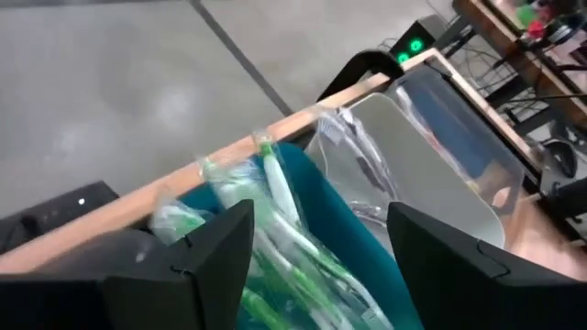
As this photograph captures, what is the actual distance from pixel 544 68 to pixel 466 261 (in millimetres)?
1681

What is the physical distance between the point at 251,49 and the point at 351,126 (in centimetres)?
171.6

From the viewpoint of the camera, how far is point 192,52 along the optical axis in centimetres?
155.5

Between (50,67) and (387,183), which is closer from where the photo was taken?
(387,183)

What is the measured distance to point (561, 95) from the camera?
4.112 ft

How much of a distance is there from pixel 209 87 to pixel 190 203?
1435 mm

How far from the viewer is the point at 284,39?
202.8 centimetres

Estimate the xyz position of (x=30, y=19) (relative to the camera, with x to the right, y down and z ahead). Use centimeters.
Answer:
(-109.6, -61.3, 122.0)

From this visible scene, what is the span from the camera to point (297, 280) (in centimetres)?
18.2

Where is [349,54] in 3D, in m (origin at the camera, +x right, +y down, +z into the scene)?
(0.434, -0.904, 2.365)

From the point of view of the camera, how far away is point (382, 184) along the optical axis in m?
0.298

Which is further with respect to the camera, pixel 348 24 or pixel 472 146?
pixel 348 24

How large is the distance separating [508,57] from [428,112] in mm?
1175

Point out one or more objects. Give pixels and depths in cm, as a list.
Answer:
- teal bin (347, 240): 23.6 cm

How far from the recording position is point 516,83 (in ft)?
7.901

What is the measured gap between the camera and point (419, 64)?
0.580 m

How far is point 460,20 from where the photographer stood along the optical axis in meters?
1.394
